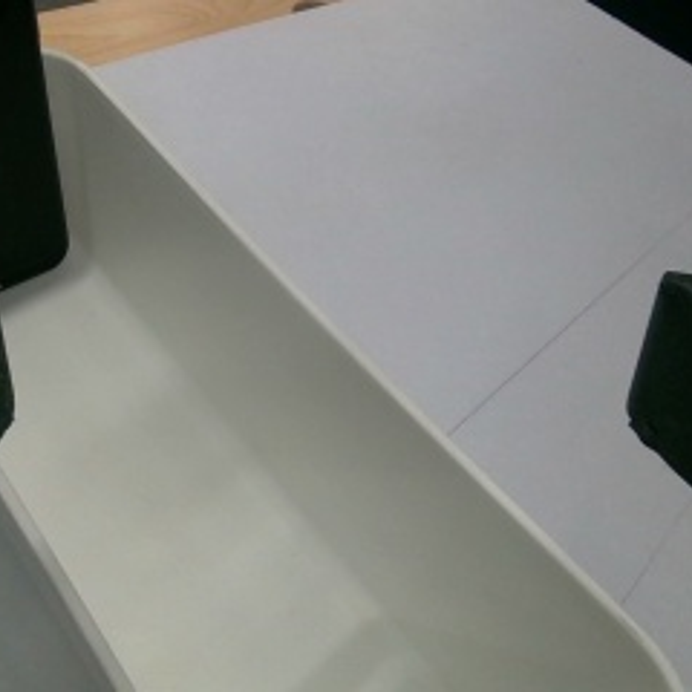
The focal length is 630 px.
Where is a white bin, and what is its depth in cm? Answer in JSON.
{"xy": [281, 549], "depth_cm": 22.8}
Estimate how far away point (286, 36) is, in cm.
44.7
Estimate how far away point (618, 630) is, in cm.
14.0
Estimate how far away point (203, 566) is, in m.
0.22
